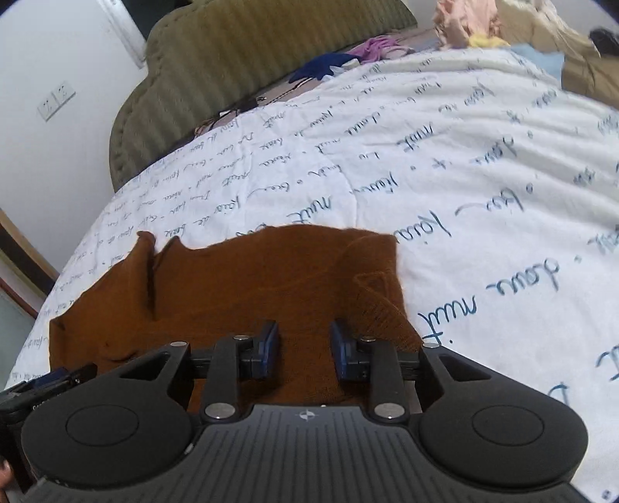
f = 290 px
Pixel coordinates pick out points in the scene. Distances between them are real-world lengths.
| pixel (92, 222) → pixel (395, 52) length | 1348 mm |
| white bedspread pixel | (484, 193) |
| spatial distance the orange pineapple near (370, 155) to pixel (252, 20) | No orange pineapple in view |
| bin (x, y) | Not in view |
